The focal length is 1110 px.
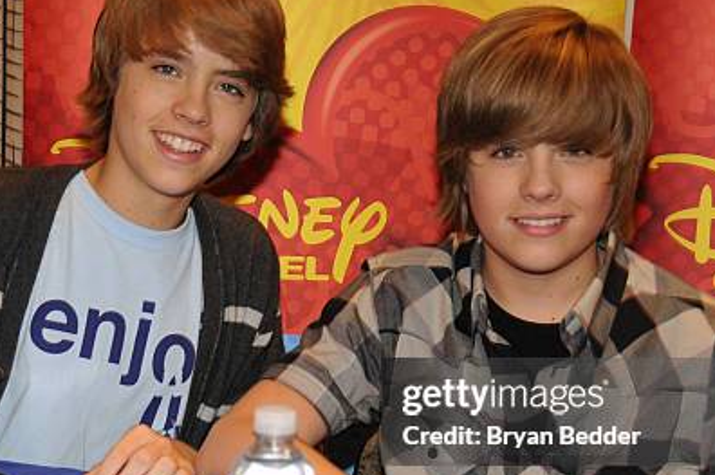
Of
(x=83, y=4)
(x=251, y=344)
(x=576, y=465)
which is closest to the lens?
(x=576, y=465)

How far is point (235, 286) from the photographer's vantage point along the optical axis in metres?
2.04

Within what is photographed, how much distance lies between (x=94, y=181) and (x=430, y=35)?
0.98 metres

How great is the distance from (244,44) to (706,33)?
3.98 feet

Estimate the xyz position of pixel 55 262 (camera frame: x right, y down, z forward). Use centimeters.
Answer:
(-54, 4, 193)

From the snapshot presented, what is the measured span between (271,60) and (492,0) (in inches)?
34.4

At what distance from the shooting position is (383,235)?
2721 mm

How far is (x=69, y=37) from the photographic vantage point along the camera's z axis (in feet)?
8.69

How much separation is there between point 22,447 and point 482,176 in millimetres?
910

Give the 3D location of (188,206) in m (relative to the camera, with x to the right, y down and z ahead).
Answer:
(-0.32, -0.06, 2.12)

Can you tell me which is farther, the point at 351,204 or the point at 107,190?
the point at 351,204

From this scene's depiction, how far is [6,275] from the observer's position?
1870 millimetres

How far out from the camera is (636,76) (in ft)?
5.81

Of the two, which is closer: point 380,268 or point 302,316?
point 380,268

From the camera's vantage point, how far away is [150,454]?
140 cm

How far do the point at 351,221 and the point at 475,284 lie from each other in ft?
3.17

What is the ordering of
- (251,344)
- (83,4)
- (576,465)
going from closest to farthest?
(576,465)
(251,344)
(83,4)

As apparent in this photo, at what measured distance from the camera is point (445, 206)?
76.9 inches

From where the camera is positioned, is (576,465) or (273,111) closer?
(576,465)

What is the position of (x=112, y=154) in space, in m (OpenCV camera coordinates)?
(-0.46, -0.16, 2.06)

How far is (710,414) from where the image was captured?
1641 millimetres

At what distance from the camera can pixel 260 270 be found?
2097 millimetres

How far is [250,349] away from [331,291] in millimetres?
706
